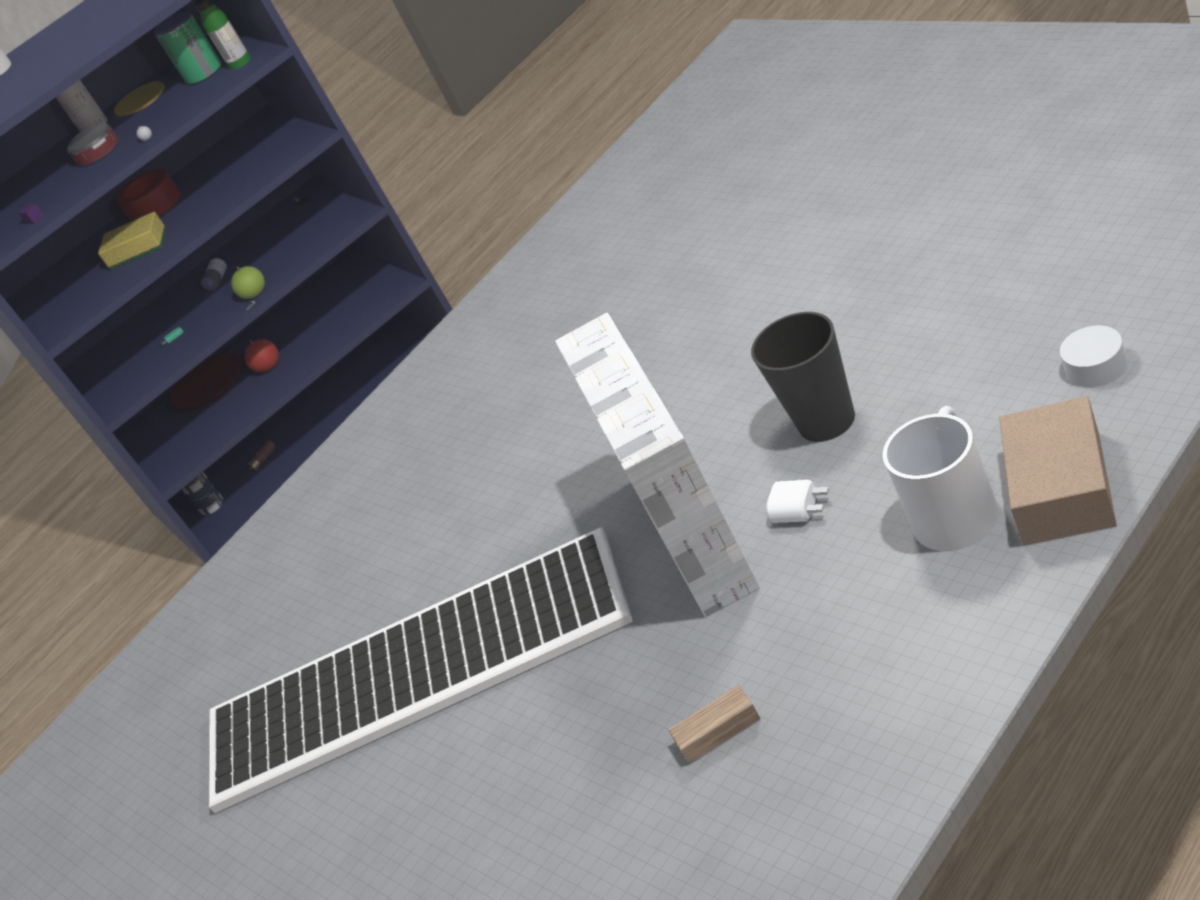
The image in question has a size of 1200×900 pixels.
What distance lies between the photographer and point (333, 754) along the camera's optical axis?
150.1 cm

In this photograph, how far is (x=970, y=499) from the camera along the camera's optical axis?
135.3cm

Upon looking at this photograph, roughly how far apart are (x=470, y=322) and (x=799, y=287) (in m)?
0.434

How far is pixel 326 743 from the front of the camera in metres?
1.505

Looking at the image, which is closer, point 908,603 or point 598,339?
point 908,603

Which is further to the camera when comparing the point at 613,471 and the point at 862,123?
the point at 862,123

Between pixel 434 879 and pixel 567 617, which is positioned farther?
pixel 567 617

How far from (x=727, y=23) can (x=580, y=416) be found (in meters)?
2.400

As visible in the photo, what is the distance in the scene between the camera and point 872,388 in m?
1.580

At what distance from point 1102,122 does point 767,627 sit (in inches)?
28.62

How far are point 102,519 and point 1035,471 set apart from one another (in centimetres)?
249.8

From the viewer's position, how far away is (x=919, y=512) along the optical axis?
136.5 cm

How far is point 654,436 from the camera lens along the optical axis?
1.347m

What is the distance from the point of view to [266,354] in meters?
3.137

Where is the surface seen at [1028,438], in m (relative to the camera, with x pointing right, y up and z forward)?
(0.365, 0.010, 1.378)

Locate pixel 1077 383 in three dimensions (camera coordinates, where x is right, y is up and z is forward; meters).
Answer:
(0.433, 0.060, 1.466)

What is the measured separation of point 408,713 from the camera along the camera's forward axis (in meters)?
1.491
